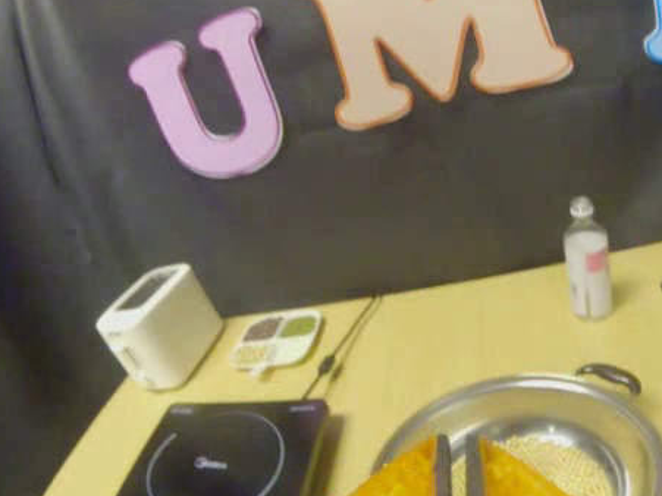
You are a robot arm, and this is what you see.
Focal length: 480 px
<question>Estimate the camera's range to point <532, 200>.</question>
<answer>About 0.673 m</answer>
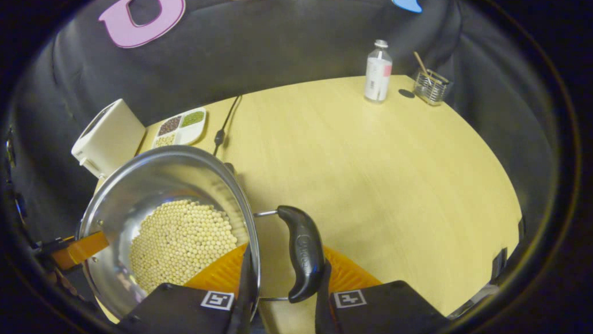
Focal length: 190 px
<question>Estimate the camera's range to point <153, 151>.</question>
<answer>About 0.170 m</answer>
